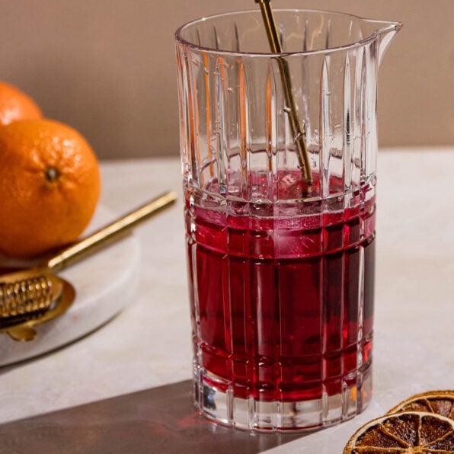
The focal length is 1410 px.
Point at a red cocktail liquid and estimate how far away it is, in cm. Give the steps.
Position in the image: (281, 289)
Endpoints: (279, 174), (288, 401)
Apparent span = sqrt((288 - 279)^2 + (401 - 174)^2) = 227 px
True span: about 9.6 cm
Depth = focal length * true span / apparent span = 1410 * 9.6 / 227 = 59.6 cm
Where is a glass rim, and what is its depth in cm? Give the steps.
Position in the image: (291, 54)
Endpoints: (174, 36), (400, 27)
Apparent span = sqrt((400 - 174)^2 + (36 - 27)^2) = 226 px
True span: about 9.6 cm
Depth = focal length * true span / apparent span = 1410 * 9.6 / 226 = 59.9 cm
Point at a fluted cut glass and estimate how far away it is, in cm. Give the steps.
Position in the image: (282, 219)
Endpoints: (279, 10), (282, 428)
Apparent span = sqrt((282 - 279)^2 + (428 - 10)^2) = 418 px
True span: about 17.6 cm
Depth = focal length * true span / apparent span = 1410 * 17.6 / 418 = 59.4 cm
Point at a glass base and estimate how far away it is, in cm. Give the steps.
Position in the image: (281, 409)
Endpoints: (198, 407), (368, 402)
Apparent span = sqrt((368 - 198)^2 + (407 - 402)^2) = 170 px
True span: about 7.3 cm
Depth = focal length * true span / apparent span = 1410 * 7.3 / 170 = 60.5 cm
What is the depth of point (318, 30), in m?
0.632
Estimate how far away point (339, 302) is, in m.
0.599
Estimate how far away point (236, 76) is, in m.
0.575
